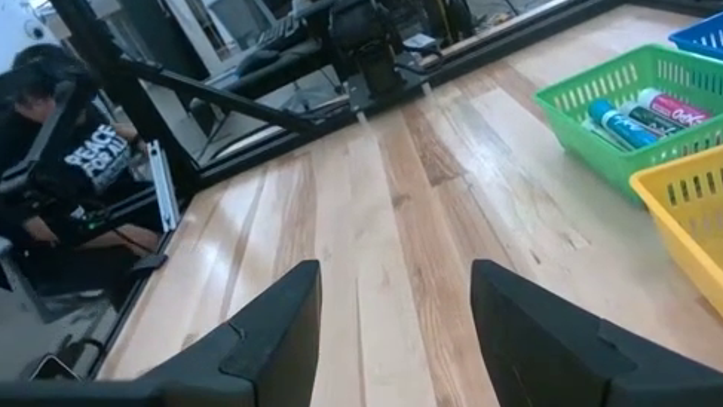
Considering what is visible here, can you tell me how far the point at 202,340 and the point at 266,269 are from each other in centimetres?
43.0

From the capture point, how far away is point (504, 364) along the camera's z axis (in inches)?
3.50

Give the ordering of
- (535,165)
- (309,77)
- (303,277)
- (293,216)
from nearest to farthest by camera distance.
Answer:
(303,277) → (535,165) → (293,216) → (309,77)

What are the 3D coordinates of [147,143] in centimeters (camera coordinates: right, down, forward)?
(-33.4, -9.4, 74.1)

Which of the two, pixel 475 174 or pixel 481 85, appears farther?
pixel 481 85

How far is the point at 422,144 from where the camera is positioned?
1.898ft

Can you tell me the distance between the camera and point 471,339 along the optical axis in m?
0.31

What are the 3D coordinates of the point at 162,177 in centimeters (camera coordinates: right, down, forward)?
(-30.5, -4.0, 72.9)

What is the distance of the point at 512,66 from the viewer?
2.190 feet

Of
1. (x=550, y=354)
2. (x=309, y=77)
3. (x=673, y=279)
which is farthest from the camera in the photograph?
(x=309, y=77)

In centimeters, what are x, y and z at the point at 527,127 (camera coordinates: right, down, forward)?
(17.4, -8.0, 50.8)

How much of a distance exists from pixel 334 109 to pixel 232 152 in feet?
0.64

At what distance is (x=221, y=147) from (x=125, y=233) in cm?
21.3

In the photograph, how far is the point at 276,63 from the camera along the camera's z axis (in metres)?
1.14

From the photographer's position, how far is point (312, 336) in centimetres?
9.2

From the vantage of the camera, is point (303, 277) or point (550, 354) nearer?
point (550, 354)

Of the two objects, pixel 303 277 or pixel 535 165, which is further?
pixel 535 165

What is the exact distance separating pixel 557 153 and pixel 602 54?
224mm

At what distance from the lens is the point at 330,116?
758 mm

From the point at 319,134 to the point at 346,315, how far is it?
1.416 feet

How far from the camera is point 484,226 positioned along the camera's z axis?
15.75 inches

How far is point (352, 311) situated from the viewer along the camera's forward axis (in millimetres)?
381

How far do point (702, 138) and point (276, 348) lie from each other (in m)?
0.34
